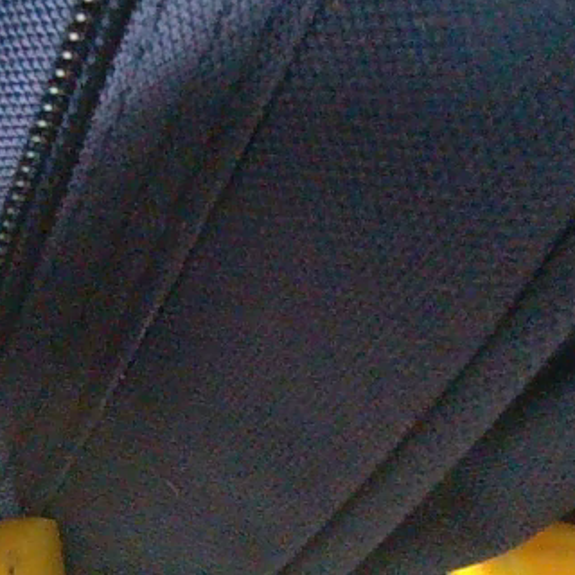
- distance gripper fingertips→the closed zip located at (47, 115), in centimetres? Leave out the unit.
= 5.9
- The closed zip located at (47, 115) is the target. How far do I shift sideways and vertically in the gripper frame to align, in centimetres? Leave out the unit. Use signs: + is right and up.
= [-2.2, 5.5]
